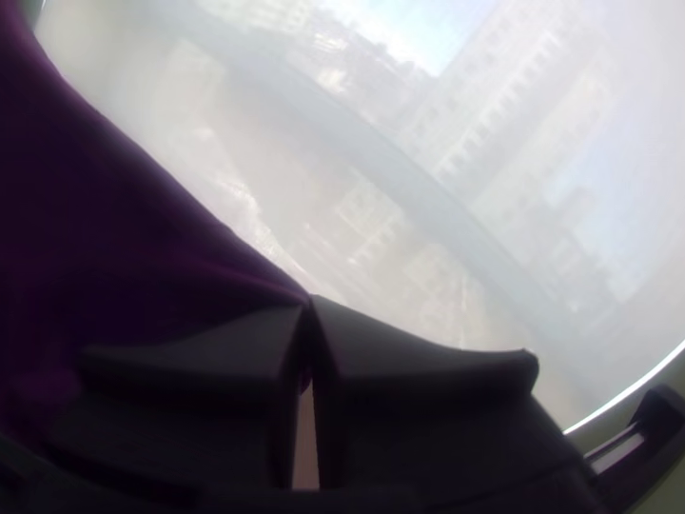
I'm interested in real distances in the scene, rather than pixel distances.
**Question:** How far do you reckon point (505, 297) is from point (339, 59)?
**Answer:** ~44.6 cm

**Question:** I need to know: is point (421, 79) over 20 cm from the camera?
**Answer:** Yes

**Question:** Which sits closer to the camera, point (505, 297) or point (339, 59), in this frame?
**Answer:** Point (339, 59)

**Question:** Estimate how far from the lens point (226, 54) is.
**Answer:** ~45.2 cm

**Question:** Tell me the distance from the viewpoint to point (567, 303).
**Answer:** ~44.5 cm

**Question:** Tell me the distance from the viewpoint to point (421, 306).
**Answer:** ~53.5 cm

**Question:** need distance point (421, 306) to point (226, 54)
**Answer:** ~54.2 cm

